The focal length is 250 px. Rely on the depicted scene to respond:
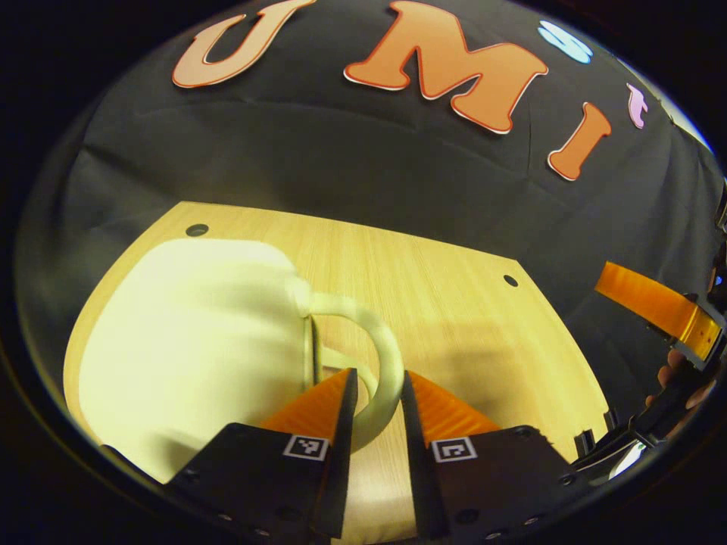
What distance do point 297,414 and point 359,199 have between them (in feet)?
1.700

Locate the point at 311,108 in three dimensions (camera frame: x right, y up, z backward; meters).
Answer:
(-0.105, 0.352, -0.352)

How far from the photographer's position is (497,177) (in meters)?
0.446

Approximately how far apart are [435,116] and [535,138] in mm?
230

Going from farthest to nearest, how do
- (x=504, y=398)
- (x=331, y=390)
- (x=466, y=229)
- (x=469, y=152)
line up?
(x=466, y=229) → (x=469, y=152) → (x=504, y=398) → (x=331, y=390)

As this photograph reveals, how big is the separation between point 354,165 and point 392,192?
0.116 metres

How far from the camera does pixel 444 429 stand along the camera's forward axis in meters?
0.078

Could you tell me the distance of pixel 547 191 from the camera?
453 millimetres

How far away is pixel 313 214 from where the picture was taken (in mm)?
564

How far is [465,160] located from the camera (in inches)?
17.41

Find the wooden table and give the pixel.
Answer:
(457, 317)

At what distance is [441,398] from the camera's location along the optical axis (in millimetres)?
105

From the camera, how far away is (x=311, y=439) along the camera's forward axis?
6.9 cm

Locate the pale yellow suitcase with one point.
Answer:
(192, 341)

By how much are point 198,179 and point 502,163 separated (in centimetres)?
70.3

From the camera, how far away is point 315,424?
0.085 metres

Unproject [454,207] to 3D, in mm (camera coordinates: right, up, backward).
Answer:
(219, 182, -539)

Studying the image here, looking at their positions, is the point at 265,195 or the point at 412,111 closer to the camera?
the point at 412,111

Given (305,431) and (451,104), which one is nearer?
(305,431)
